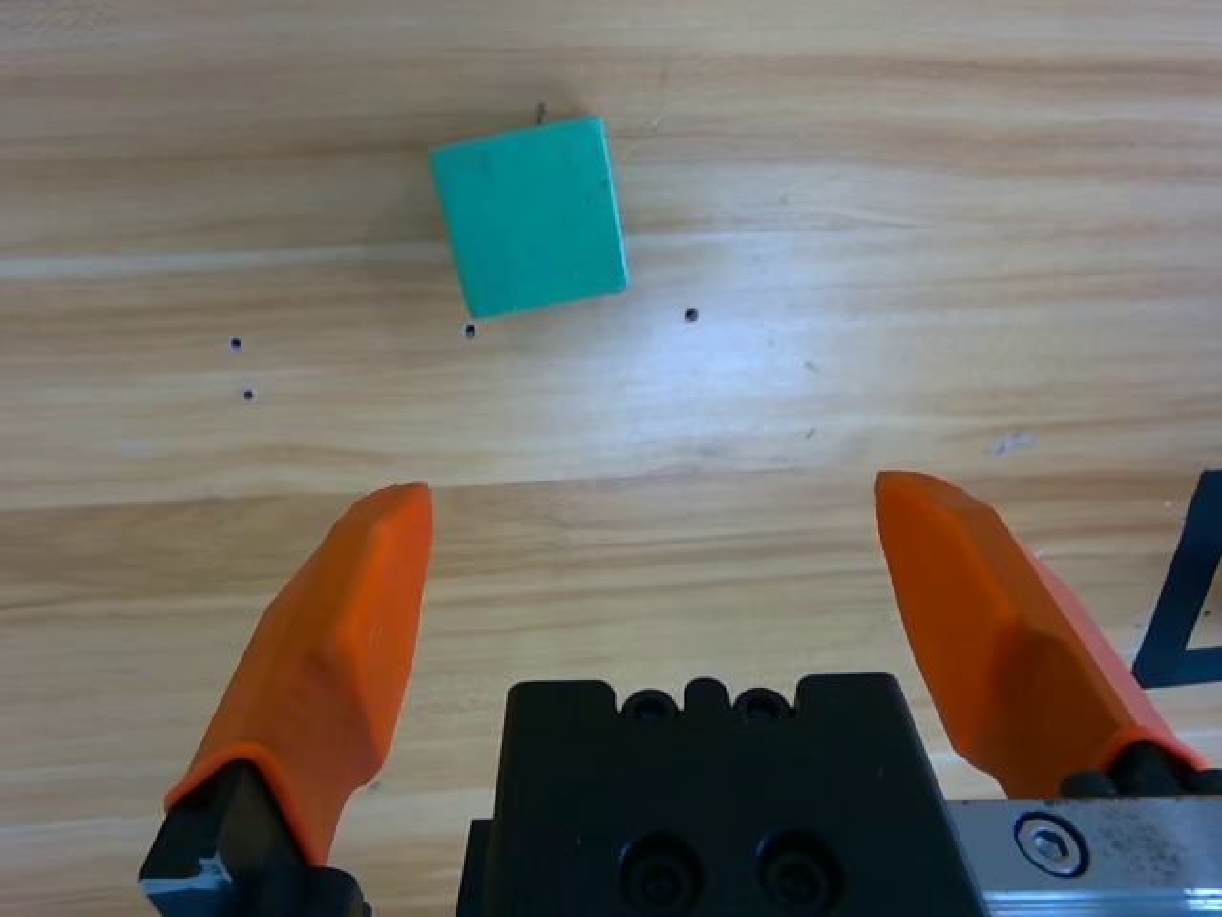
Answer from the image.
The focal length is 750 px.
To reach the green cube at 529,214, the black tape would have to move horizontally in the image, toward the left.
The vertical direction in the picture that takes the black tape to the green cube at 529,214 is up.
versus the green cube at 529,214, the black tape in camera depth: farther
